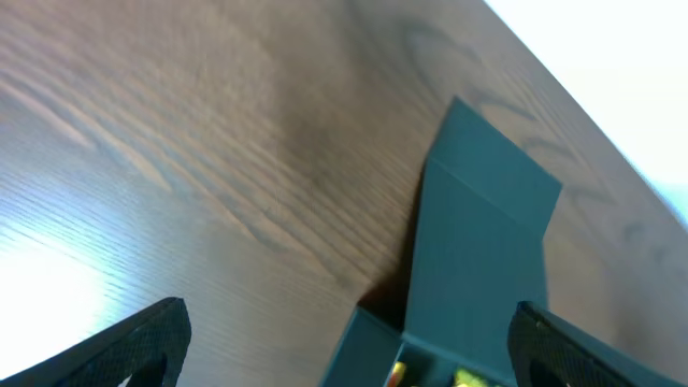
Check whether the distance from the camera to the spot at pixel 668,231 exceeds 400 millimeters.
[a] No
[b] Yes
b
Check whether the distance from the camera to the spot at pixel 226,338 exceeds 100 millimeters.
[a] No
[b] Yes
b
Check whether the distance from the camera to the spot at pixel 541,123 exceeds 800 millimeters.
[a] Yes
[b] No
b
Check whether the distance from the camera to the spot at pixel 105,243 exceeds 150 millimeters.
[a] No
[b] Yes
b
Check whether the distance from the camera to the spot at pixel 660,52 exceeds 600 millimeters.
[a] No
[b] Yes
a
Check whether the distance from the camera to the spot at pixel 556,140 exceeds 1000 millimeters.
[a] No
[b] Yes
a
